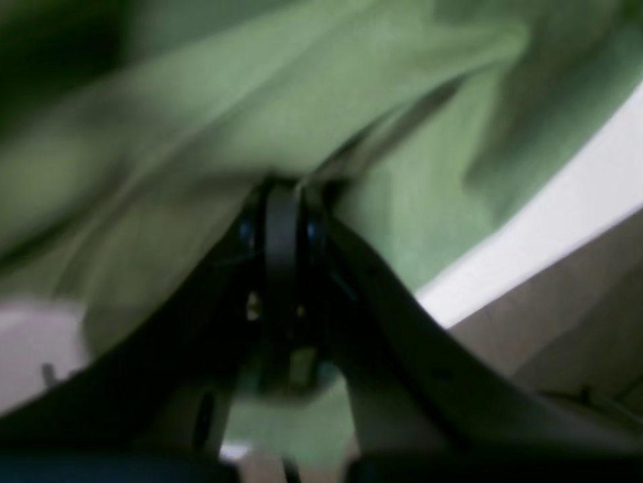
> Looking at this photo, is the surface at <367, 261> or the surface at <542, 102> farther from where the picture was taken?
The surface at <542, 102>.
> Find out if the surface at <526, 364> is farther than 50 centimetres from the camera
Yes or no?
Yes.
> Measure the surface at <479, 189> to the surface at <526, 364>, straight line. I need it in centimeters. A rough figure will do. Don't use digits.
One hundred twenty centimetres.
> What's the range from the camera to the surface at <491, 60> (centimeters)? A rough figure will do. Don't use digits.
Twelve centimetres.
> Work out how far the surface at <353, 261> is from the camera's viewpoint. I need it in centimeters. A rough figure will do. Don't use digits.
Eight centimetres.
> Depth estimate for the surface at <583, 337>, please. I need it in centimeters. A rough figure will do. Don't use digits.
One hundred sixteen centimetres.
